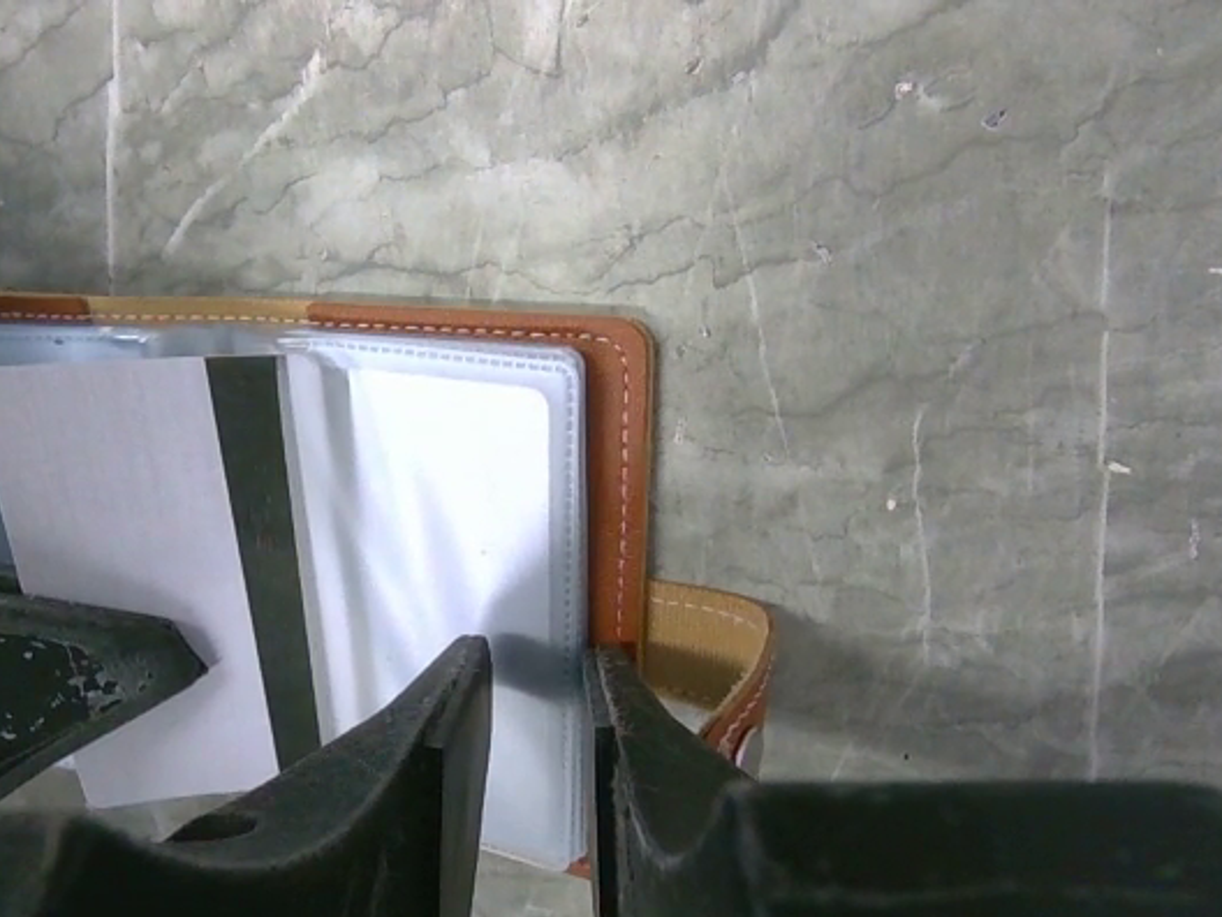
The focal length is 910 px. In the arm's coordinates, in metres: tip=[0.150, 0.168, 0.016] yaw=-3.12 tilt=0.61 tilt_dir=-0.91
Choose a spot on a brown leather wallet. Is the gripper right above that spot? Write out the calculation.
Brown leather wallet: at (700, 642)
Where the gripper would land: (558, 643)
Gap right in the image ≈ 0.022 m
Gap up in the image ≈ 0.003 m
Image right, in the arm's axes = (cos(yaw), sin(yaw)) = (cos(-3.12), sin(-3.12)) = (-1.000, -0.022)
Image up, in the arm's axes = (-sin(yaw), cos(yaw)) = (0.022, -1.000)
Move = gap right · image right + gap up · image up = 0.022 · (-1.000, -0.022) + 0.003 · (0.022, -1.000) = (-0.022, -0.003) m
Goal = tip + move = (0.150, 0.168) + (-0.022, -0.003) = (0.128, 0.165) m
Length of the move = √((-0.022)² + (-0.003)²) = 0.022 m
Lined up (within 0.02 m)? 0.022 ≥ 0.02, so no
